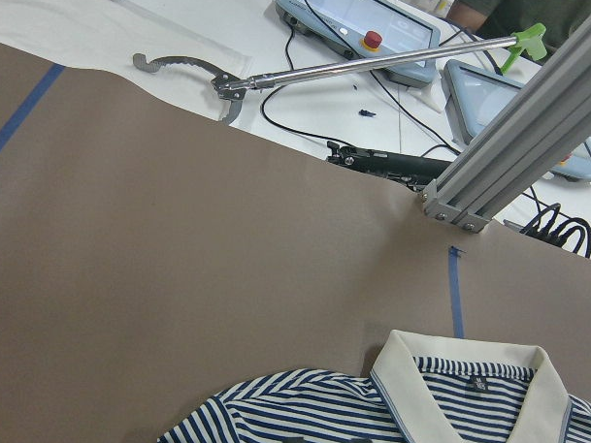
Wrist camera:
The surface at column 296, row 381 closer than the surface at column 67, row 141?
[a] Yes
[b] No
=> [a] Yes
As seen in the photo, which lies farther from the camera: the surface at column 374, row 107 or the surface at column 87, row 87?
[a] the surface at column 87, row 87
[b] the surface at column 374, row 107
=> [b] the surface at column 374, row 107
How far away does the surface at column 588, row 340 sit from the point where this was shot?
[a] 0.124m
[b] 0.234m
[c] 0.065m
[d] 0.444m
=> [d] 0.444m
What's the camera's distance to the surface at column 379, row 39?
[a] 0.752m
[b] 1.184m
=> [a] 0.752m
